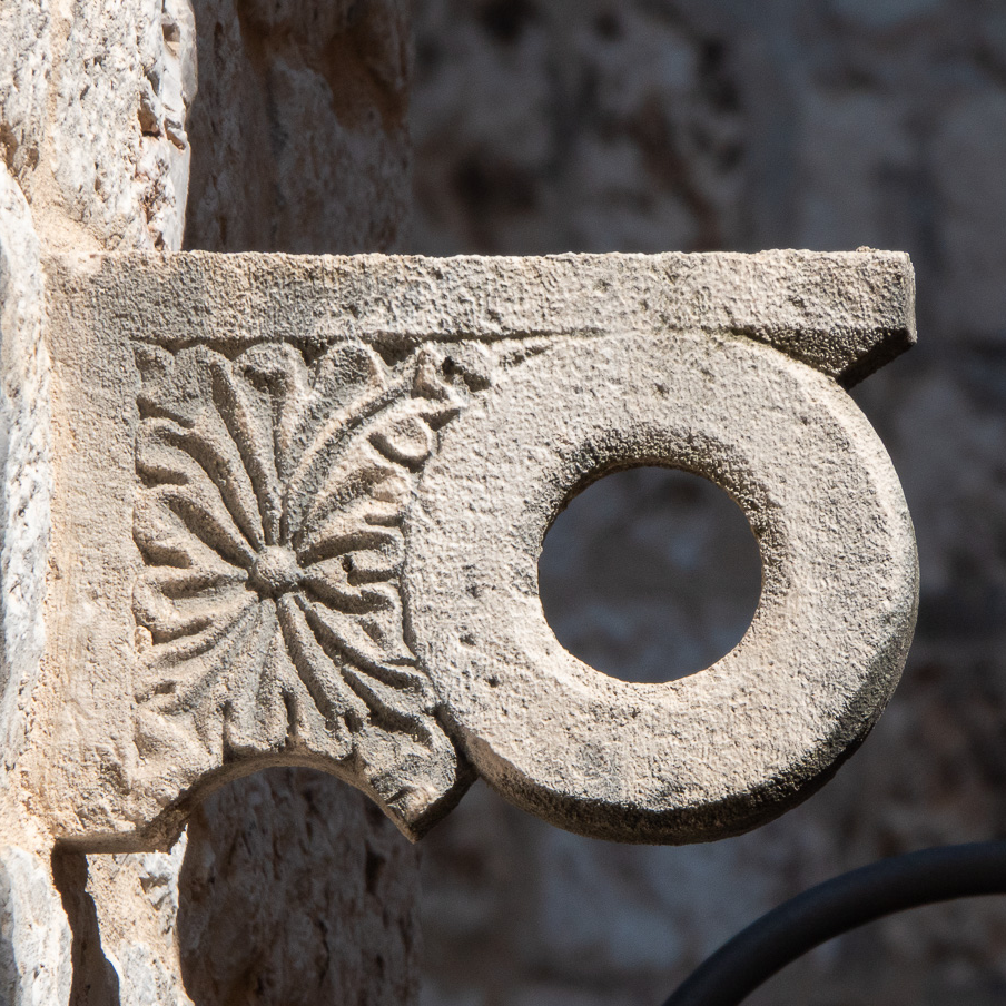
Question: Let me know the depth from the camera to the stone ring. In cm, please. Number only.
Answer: 90

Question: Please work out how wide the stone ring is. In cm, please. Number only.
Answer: 19

